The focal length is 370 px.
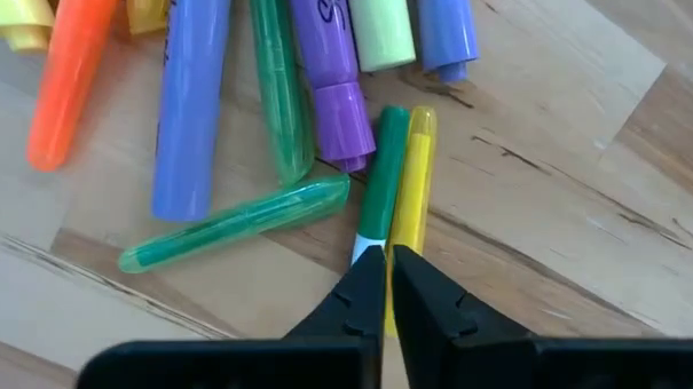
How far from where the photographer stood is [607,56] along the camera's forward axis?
0.13 m

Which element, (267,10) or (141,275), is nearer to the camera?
(267,10)

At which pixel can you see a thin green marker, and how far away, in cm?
(380,173), 13.0 cm

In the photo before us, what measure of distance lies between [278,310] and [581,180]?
0.429 ft

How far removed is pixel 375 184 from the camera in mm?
131

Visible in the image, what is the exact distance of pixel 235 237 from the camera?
0.445 ft

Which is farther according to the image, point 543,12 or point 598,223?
point 598,223

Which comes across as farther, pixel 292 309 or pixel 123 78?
pixel 292 309

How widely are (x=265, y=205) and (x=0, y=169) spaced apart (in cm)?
9.2

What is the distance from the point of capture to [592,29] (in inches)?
5.17

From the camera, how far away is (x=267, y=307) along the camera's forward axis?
148 millimetres

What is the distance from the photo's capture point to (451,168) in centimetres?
14.0

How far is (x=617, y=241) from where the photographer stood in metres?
0.15

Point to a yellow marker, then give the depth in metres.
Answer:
(412, 179), 0.132 metres

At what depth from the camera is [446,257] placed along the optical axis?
14.8 centimetres

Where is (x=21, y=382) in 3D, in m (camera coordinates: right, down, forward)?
(-0.129, 0.075, 0.149)

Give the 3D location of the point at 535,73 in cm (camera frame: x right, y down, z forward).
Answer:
(6.9, -4.4, 13.4)

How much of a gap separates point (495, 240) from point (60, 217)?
0.16 metres

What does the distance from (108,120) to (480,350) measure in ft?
0.45
